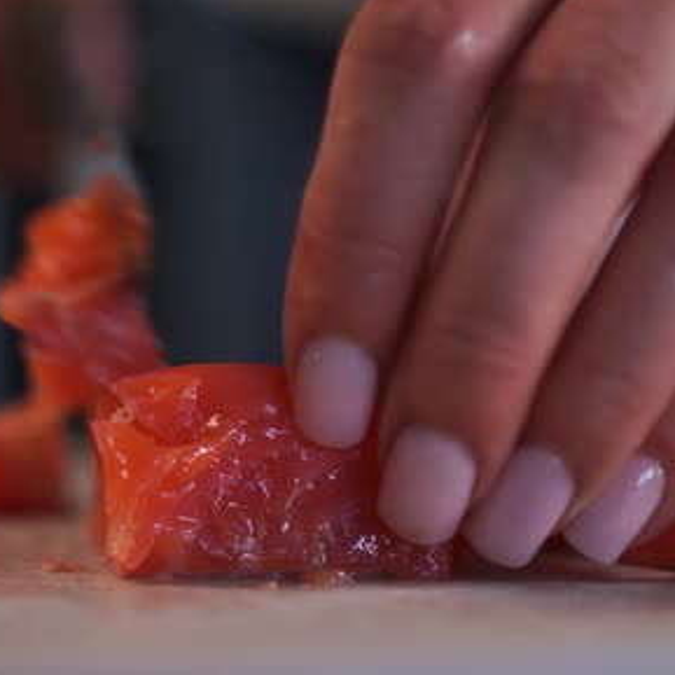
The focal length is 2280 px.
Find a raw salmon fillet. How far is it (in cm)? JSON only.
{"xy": [237, 482], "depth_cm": 30.2}
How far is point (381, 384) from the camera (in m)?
0.290
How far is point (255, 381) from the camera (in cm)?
30.4
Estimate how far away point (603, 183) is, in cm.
27.3
